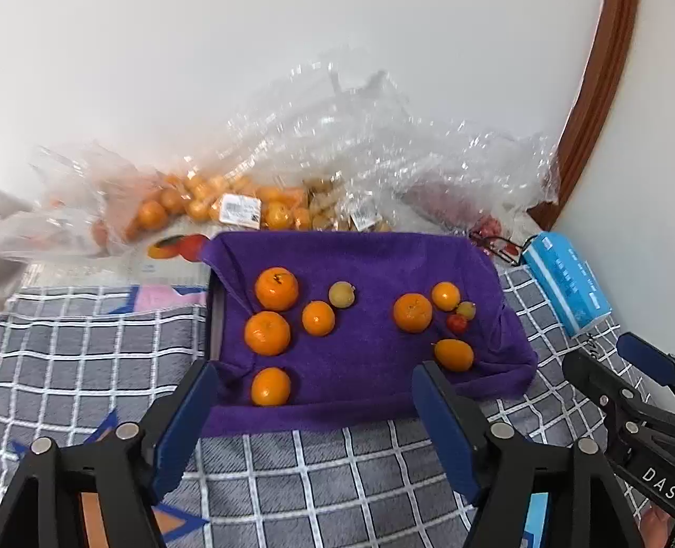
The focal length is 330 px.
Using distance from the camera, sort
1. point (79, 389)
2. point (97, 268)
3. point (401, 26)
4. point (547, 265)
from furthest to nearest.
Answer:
point (547, 265) > point (401, 26) > point (97, 268) > point (79, 389)

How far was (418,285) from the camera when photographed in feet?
1.244

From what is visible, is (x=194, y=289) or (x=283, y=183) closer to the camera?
(x=194, y=289)

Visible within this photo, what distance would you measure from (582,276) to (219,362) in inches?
18.72

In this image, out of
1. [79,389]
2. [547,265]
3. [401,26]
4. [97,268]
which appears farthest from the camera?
[547,265]

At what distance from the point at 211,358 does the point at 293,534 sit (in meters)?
0.163

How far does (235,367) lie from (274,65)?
1.206ft

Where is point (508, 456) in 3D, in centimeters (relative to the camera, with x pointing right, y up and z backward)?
(4.3, -4.4, -6.3)

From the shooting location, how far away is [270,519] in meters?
0.190

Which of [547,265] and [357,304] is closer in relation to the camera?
[357,304]

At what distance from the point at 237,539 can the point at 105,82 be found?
1.732ft

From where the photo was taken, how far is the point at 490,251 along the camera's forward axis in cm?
44.8

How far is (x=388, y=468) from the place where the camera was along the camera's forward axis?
0.239 metres

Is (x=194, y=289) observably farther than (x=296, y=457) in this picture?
Yes

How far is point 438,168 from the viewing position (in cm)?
37.1

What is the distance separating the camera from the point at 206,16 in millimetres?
281

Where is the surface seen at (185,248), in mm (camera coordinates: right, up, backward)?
(-184, 32, -363)

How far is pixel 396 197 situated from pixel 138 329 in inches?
13.20

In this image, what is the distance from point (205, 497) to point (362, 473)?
12.8cm

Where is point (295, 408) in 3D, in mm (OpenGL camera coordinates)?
(-31, -102, -230)

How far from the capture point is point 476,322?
1.173 feet

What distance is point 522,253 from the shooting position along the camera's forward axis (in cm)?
45.1

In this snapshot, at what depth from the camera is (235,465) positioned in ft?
0.706
